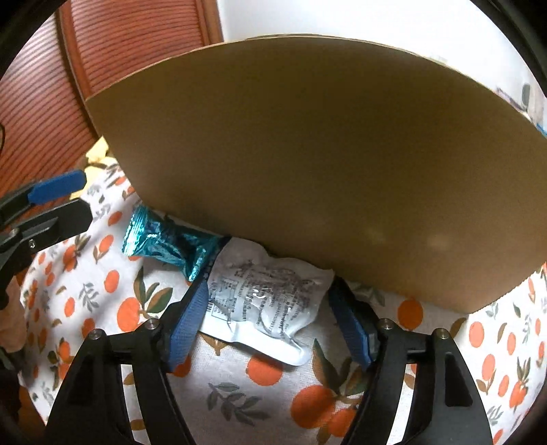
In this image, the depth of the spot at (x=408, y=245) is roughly 0.071 m.
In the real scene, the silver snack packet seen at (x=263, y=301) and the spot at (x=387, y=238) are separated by 0.065 m, point to point.
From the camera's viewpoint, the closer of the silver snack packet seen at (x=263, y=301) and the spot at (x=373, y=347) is the spot at (x=373, y=347).
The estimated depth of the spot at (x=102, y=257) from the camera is 0.151 m.
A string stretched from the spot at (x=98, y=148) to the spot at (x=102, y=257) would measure 0.445 m.
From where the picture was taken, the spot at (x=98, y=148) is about 0.392 m away.
